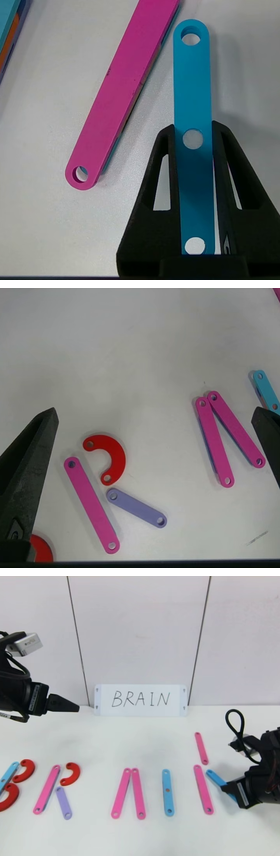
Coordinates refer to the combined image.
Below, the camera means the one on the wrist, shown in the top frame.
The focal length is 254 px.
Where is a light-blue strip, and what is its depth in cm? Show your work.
Pixel: (192, 85)
Edges: (174, 137), (211, 136)
Size in the image = √((211 - 174)² + (137 - 136)²) = 37 px
True size ≈ 1.8 cm
Depth = focal length × true size / size in the image = 254 × 1.8 / 37 = 12.4 cm
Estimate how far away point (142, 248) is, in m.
0.07
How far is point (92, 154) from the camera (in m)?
0.14
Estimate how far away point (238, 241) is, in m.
0.07
